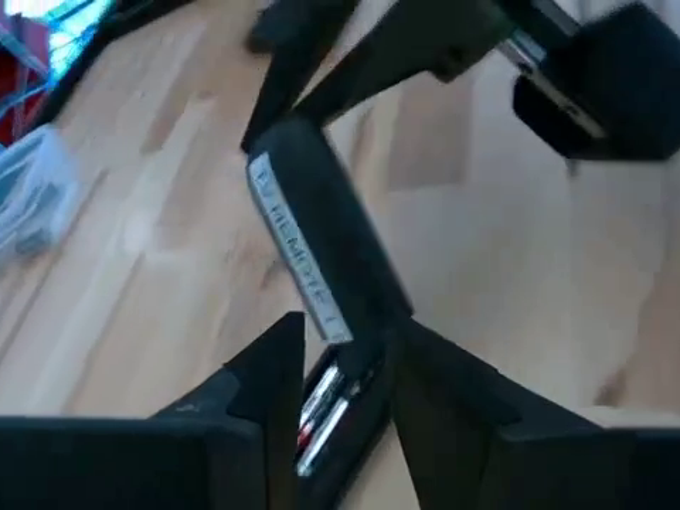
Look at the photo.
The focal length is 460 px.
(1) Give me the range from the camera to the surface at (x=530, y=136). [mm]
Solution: 230
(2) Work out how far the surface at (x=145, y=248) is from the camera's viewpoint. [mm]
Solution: 334
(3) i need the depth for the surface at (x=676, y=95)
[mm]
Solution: 129
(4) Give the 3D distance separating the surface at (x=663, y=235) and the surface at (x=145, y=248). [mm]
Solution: 308
